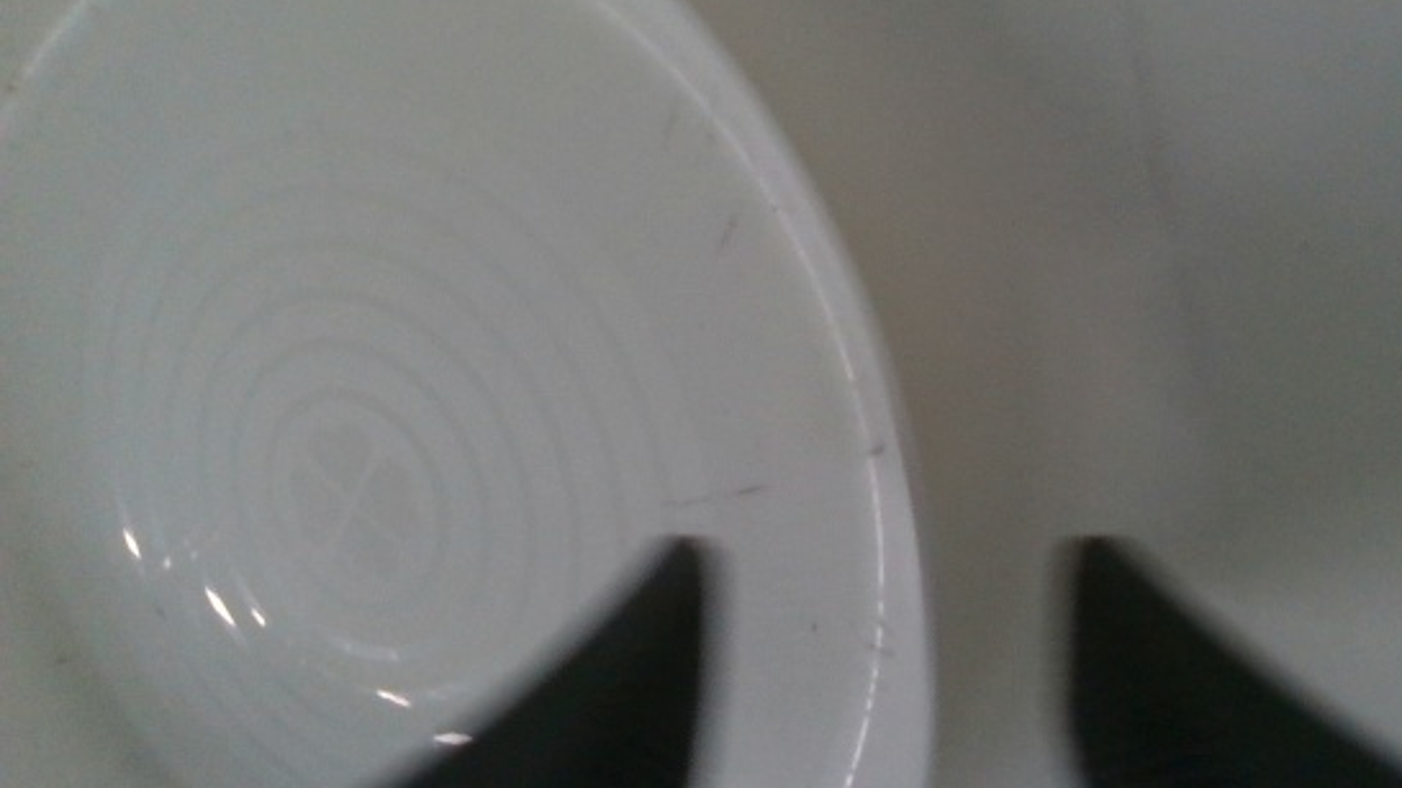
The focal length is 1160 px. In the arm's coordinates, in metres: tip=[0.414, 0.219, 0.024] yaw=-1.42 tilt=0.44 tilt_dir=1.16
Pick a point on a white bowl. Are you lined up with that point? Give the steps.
White bowl: at (437, 327)
Going straight down, the gripper lands at: (930, 584)
Error right in the image ≈ -0.067 m
Error up in the image ≈ 0.028 m
Image right, in the arm's axes = (cos(yaw), sin(yaw)) = (cos(-1.42), sin(-1.42)) = (0.150, -0.989)
Image up, in the arm's axes = (-sin(yaw), cos(yaw)) = (0.989, 0.150)
Move = error right × image right + error up × image up = -0.067 × (0.150, -0.989) + 0.028 × (0.989, 0.150) = (0.018, 0.070) m
Target = tip + move = (0.414, 0.219) + (0.018, 0.070) = (0.432, 0.289) m
Length of the move = √(0.018² + 0.070²) = 0.072 m
Lined up (within 0.02 m)? 0.072 ≥ 0.02, so no
